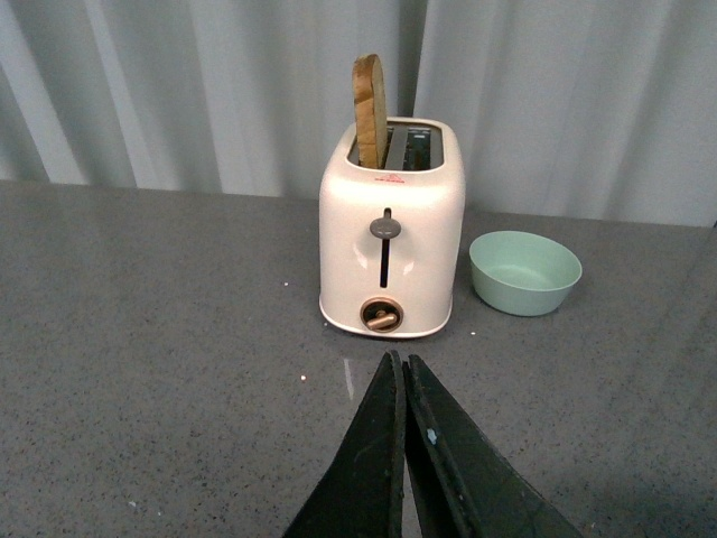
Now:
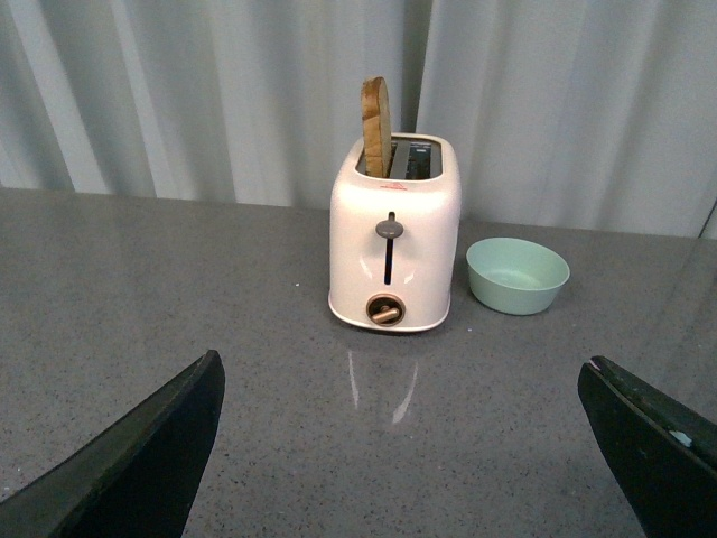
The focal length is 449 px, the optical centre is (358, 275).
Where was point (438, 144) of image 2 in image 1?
[438, 129]
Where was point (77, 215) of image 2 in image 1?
[51, 208]
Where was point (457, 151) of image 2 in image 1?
[459, 138]
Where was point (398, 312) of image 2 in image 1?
[395, 317]
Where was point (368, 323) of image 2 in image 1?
[362, 329]
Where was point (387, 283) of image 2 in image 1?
[383, 285]
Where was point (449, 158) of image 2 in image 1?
[451, 145]
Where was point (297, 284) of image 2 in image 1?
[286, 283]
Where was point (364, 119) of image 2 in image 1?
[357, 102]
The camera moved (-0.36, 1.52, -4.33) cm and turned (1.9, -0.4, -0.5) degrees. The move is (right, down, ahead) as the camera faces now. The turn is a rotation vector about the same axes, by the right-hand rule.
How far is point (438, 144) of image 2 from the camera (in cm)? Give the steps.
Match in image 1: (438, 129)
Lens distortion: small
With the camera's turn undone = (438, 129) rotated by (-1.9, 0.4, 0.5) degrees = (442, 146)
Shift in x = 442 − 438 = 4 px, too small to triangulate
Estimated depth ≈ 53.9 cm
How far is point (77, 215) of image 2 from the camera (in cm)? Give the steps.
Match in image 1: (51, 208)
Lens distortion: small
With the camera's turn undone = (51, 208) rotated by (-1.9, 0.4, 0.5) degrees = (57, 221)
Shift in x = 57 − 77 = -20 px
Pixels from centre = 57 − 358 = -301 px
Depth = (focal length × move right − pixels from centre × move ahead) / shift = (449 × (-0.36) − (-301) × (-4.33)) / (-20) = (-161.64 − 1303.33) / (-20) = -1464.97 / (-20) = 73.2 cm
